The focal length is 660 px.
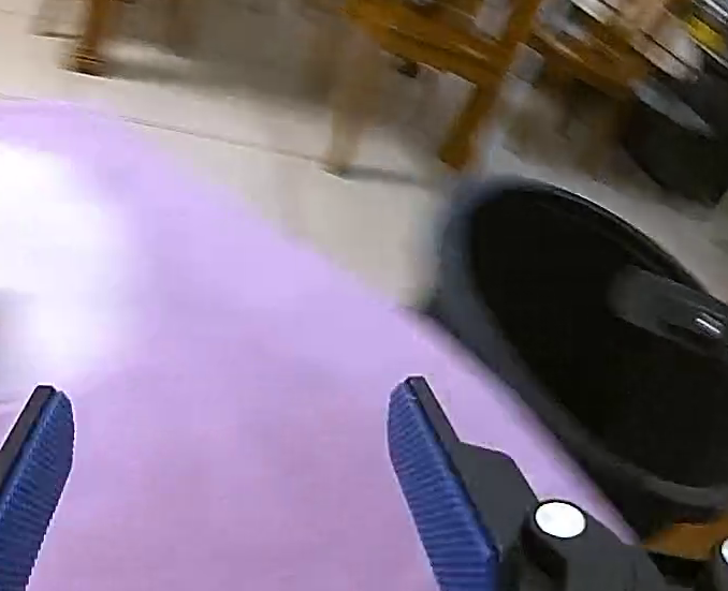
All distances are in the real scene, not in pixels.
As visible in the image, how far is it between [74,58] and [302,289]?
1.851m

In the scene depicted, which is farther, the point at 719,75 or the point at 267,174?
the point at 719,75

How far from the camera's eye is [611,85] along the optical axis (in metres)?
2.676

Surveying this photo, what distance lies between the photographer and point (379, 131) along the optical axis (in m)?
2.281

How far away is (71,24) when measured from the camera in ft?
6.598

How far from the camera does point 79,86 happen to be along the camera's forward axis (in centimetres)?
175.4

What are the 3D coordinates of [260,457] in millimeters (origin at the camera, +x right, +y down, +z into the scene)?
(-36, 59, 233)

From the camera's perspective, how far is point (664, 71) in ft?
8.777

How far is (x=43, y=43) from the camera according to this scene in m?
1.853

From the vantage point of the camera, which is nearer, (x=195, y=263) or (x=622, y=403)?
(x=195, y=263)

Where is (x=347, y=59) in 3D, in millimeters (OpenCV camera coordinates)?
(-48, -967, 2628)

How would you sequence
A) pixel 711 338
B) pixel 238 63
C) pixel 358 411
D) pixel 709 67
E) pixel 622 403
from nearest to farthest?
pixel 711 338 < pixel 358 411 < pixel 622 403 < pixel 238 63 < pixel 709 67

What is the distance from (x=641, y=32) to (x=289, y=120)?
66.40 inches

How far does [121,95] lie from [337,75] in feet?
3.183

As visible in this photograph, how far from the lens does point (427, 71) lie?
2844mm

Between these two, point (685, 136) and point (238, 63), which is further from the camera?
point (685, 136)

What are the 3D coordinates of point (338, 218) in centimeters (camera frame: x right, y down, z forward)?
(-6.7, -20.7, 178.8)

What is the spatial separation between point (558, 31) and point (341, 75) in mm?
1144

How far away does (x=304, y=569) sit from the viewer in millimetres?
208

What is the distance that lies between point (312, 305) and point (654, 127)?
3118mm

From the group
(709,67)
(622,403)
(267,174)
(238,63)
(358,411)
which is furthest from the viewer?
(709,67)

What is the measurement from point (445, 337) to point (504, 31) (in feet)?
5.959

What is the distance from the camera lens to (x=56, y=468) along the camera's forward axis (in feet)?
0.317
